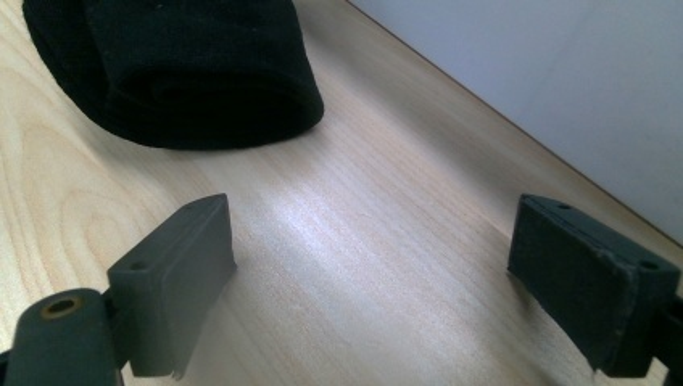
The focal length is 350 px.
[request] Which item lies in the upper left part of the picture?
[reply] A folded piece of black fabric
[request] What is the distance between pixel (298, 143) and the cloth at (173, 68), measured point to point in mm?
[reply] 47 millimeters
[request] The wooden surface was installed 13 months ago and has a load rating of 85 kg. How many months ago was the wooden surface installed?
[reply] 13 months ago
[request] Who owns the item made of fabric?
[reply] The photo doesn't show who owns it, so I can't tell.
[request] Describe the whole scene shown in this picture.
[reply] A close-up view looks down on a light wood-grain surface with a folded piece of black fabric at the upper left. Two dark gripper fingers reach in from the lower left and the right. A plain pale panel or wall borders the surface at the upper right.
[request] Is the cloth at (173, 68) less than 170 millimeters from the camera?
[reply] Yes
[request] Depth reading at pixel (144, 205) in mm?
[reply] 111 millimeters
